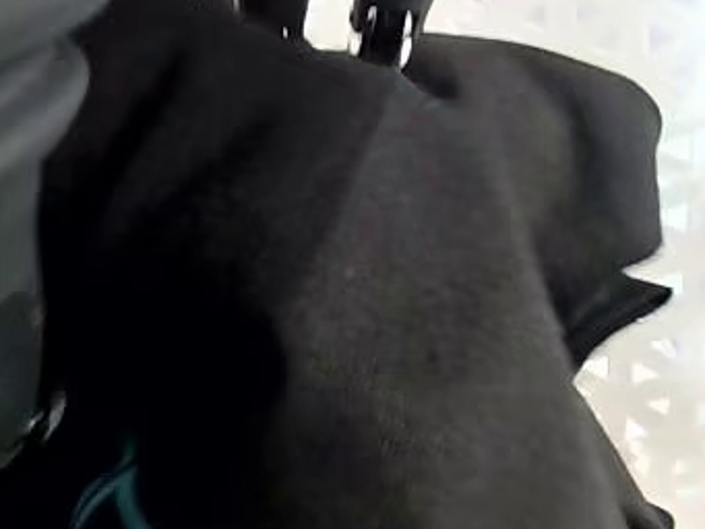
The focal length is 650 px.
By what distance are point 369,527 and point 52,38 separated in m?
0.06

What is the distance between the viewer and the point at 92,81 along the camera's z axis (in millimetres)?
83

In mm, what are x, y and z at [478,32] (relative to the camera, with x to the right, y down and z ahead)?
(32, -62, 185)

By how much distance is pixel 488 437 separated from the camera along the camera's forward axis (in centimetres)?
8.4

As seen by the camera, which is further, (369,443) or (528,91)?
(528,91)

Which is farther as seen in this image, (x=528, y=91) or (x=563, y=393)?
(x=528, y=91)

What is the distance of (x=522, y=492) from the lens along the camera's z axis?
83mm

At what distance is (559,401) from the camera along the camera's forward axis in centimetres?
9.0

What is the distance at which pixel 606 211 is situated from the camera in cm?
15.7

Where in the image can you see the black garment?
[410,352]

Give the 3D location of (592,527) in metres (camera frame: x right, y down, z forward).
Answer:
(0.028, 0.031, 0.086)

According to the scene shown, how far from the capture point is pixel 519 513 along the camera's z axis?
0.08 m

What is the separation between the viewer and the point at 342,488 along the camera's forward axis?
0.07 metres

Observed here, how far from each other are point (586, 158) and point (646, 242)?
2.3 cm

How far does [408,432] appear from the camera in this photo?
0.08 m
